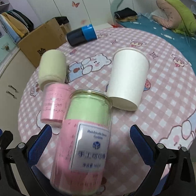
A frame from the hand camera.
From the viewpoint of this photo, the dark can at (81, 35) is 30.2 centimetres away.
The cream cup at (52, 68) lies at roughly 19.2 centimetres from the camera.
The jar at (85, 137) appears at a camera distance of 9.6 centimetres.
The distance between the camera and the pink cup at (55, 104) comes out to 14.5 centimetres.
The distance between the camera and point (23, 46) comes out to 71.0 centimetres.
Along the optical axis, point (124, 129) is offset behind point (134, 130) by 4.7 centimetres.
